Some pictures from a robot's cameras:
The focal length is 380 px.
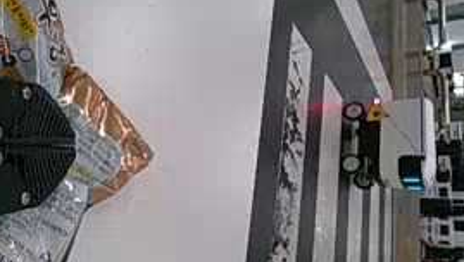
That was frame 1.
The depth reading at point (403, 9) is 646 cm.
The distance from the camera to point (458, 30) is 1221 cm.
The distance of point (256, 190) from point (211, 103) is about 63 cm.
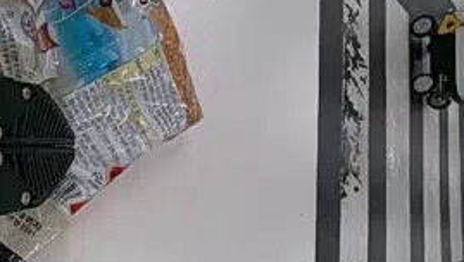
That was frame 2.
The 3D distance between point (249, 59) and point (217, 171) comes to 12 cm.
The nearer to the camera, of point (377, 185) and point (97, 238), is point (97, 238).
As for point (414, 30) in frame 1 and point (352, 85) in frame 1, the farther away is point (414, 30) in frame 1.
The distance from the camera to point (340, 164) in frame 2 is 226 cm.
